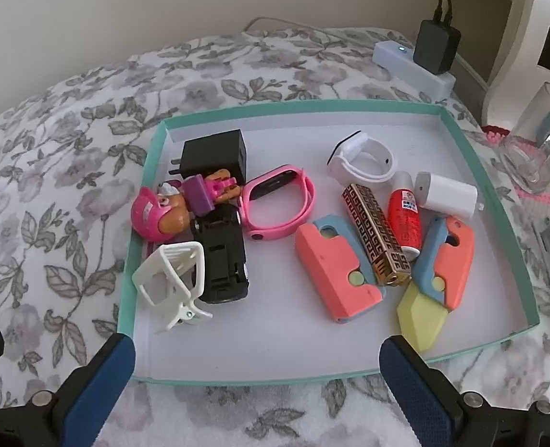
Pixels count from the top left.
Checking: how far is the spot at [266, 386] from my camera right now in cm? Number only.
16.6
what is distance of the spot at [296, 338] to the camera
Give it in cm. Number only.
18.0
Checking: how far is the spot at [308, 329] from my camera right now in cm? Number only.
18.2
